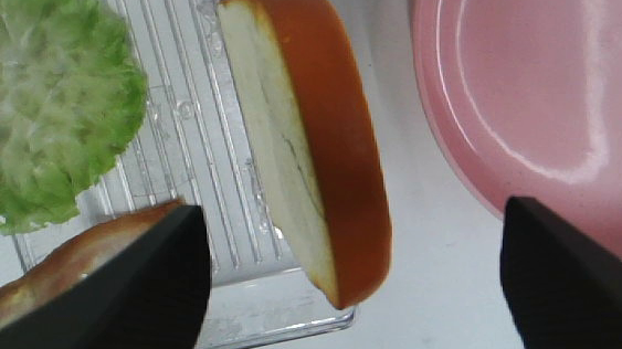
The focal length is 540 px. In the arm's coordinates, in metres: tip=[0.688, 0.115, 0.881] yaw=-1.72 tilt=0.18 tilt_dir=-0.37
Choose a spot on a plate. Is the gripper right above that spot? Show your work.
Plate: at (560, 27)
Spot straight below the gripper: (346, 204)
Gap right in the picture ≈ 0.108 m
Gap up in the picture ≈ 0.041 m
Picture right, in the arm's axes = (cos(yaw), sin(yaw)) = (cos(-1.72), sin(-1.72)) = (-0.149, -0.989)
Picture up, in the arm's axes = (-sin(yaw), cos(yaw)) = (0.989, -0.149)
Move = gap right × picture right + gap up × picture up = 0.108 × (-0.149, -0.989) + 0.041 × (0.989, -0.149) = (0.024, -0.113) m
Goal = tip + move = (0.688, 0.115) + (0.024, -0.113) = (0.712, 0.002) m
Length of the move = √(0.024² + (-0.113)²) = 0.116 m
Lined up (within 0.02 m)? 0.116 ≥ 0.02, so no
